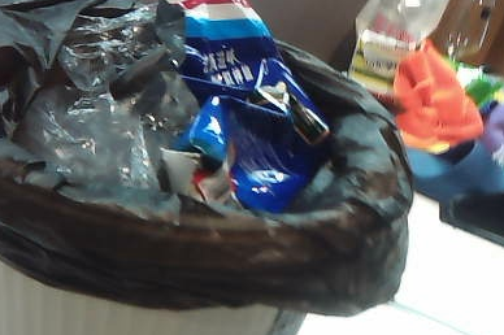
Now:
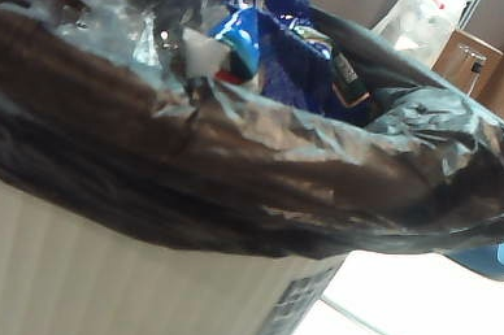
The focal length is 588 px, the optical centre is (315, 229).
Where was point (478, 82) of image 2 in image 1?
[491, 27]
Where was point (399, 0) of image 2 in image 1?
out of view
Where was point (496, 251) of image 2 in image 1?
out of view
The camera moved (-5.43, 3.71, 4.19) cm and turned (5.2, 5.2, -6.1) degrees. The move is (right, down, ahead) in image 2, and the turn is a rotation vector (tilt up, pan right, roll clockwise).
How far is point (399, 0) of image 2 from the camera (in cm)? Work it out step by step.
In image 1: out of view, so can't triangulate
Estimated depth ~ 101.2 cm
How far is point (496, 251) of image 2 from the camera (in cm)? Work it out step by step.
In image 1: out of view, so can't triangulate
Estimated depth ~ 84.5 cm
